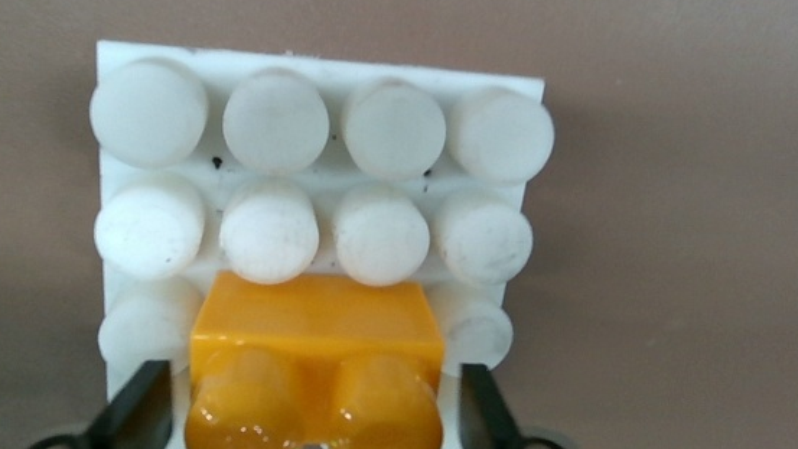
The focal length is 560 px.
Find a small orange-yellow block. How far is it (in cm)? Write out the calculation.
Location: (308, 358)
Opposite edges: (190, 378), (437, 383)
Apparent span = √((437 − 190)² + (383 − 378)²) = 247 px
Real span ≈ 6.0 cm
Distance from the camera = focal length × real span / apparent span = 560 × 6.0 / 247 = 13.6 cm
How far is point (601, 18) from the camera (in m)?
0.171
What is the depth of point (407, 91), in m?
0.147
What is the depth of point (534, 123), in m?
0.155
